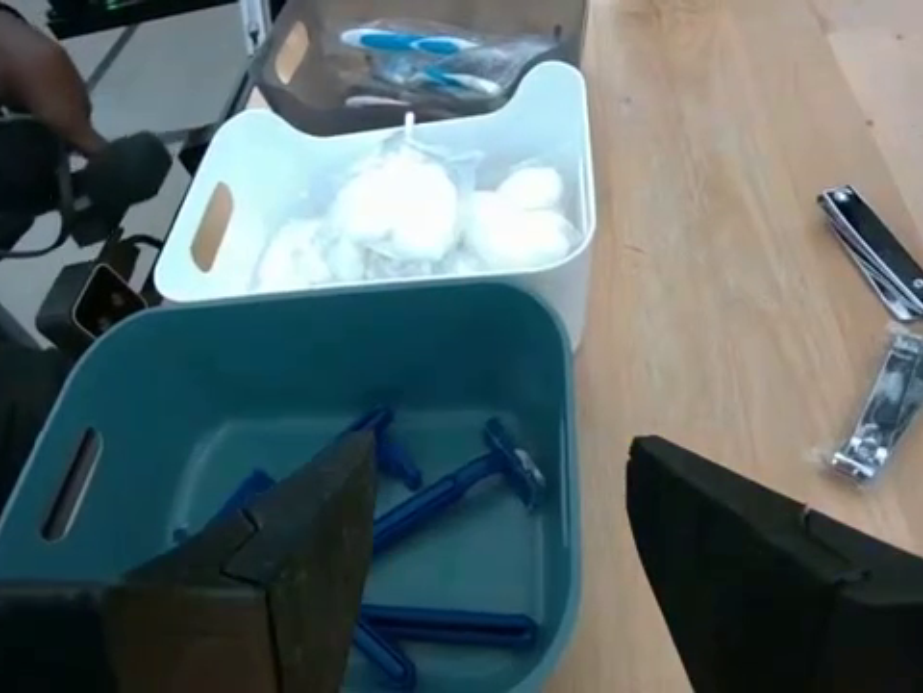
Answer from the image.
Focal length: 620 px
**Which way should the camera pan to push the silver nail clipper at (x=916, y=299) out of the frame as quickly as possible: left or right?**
Left

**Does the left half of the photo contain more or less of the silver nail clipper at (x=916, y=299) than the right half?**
Less

